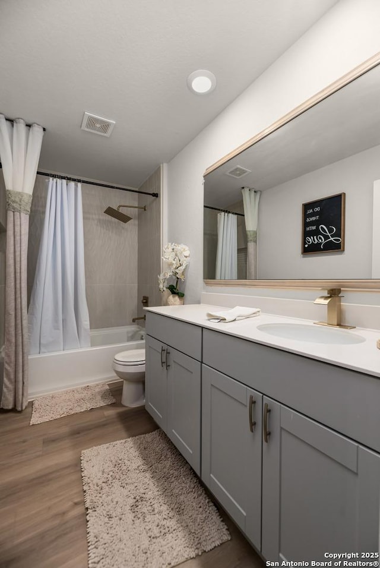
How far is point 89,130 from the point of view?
211 cm

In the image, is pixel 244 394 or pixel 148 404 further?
pixel 148 404

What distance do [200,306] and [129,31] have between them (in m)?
1.68

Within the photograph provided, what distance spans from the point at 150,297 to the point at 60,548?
7.44 feet

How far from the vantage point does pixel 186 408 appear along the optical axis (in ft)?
4.20

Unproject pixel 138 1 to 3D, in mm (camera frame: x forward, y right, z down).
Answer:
(1162, -245, -1333)

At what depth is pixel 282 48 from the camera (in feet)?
4.48

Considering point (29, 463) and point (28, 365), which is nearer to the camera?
point (29, 463)

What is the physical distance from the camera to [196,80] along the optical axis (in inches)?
62.0

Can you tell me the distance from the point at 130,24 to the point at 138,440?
238 cm

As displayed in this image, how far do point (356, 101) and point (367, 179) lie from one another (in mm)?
351

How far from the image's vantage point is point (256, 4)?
1165 mm

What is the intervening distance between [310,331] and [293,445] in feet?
1.77

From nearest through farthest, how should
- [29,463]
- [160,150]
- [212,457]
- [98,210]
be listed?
[212,457] < [29,463] < [160,150] < [98,210]

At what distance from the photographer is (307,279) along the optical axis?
4.17 feet

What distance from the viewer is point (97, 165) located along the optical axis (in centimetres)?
278

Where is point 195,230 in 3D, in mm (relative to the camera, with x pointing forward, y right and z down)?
(2180, 45, -471)

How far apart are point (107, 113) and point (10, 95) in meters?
0.65

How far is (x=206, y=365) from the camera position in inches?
44.8

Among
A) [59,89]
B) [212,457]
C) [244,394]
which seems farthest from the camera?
[59,89]

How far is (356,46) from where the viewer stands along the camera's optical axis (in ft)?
3.51

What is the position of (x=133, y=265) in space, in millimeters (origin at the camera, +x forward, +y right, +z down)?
(3514, -810, -259)

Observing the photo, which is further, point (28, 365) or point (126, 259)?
point (126, 259)
